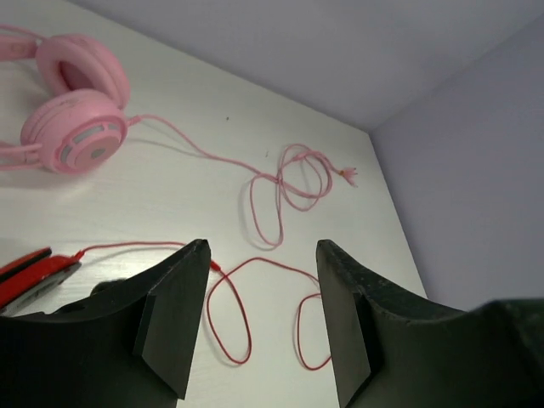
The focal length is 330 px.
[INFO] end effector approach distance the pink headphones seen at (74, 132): 18.4 centimeters
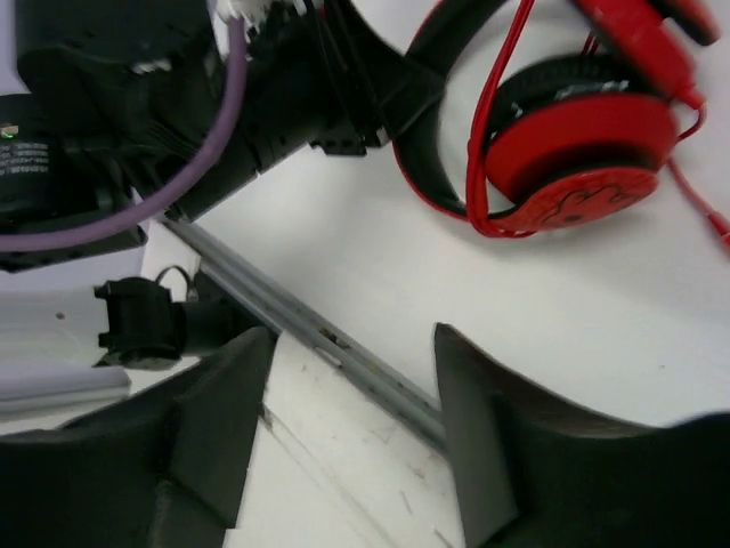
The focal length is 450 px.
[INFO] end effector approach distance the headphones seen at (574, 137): 8.4 centimeters
